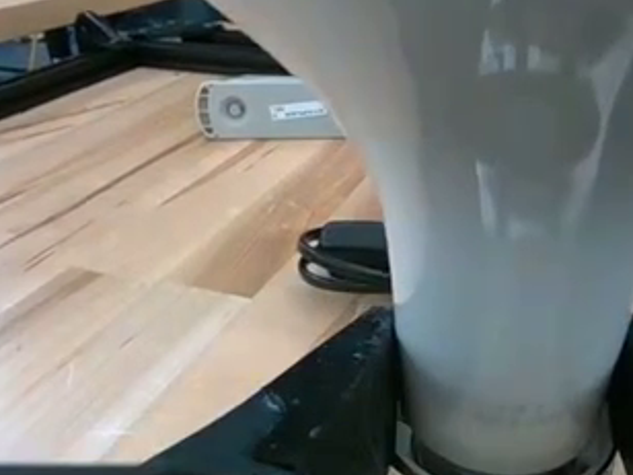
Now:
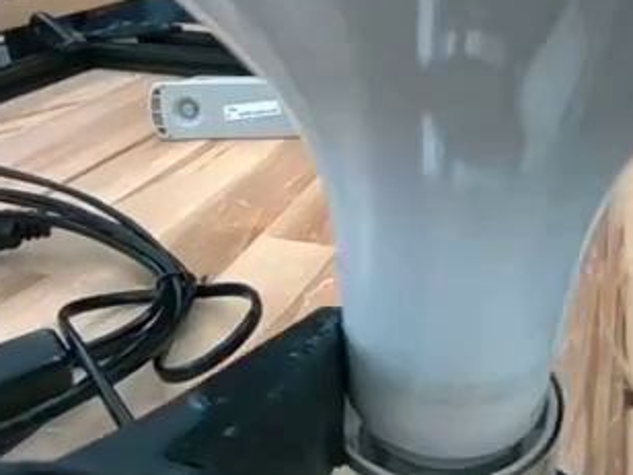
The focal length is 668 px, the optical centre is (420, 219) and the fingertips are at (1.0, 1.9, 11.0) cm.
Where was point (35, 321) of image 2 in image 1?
[95, 319]
